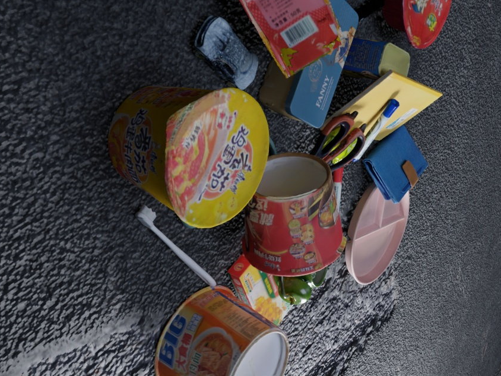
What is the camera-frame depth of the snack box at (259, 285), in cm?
80.3
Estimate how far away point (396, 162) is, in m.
1.001
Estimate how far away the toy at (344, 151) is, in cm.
86.7
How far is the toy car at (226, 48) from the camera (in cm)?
62.4
